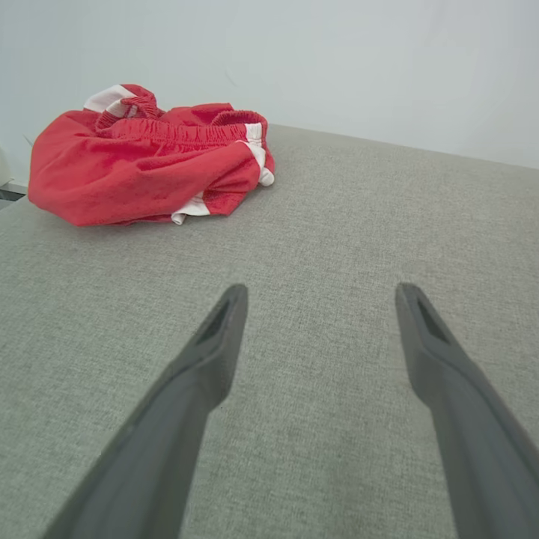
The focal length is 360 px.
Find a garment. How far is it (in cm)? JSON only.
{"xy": [205, 167], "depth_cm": 24.5}
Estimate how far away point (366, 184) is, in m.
0.318
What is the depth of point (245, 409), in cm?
16.9
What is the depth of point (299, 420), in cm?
16.7
